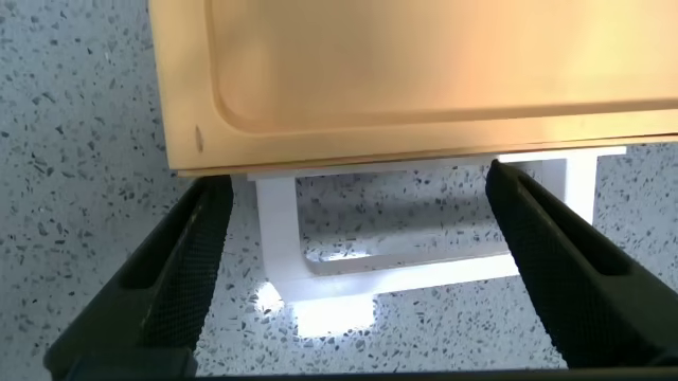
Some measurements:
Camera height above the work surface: 17.2 centimeters
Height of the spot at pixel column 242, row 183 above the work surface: 0.0 centimeters
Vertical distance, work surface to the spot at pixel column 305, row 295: 4.2 centimeters
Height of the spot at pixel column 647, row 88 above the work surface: 7.5 centimeters
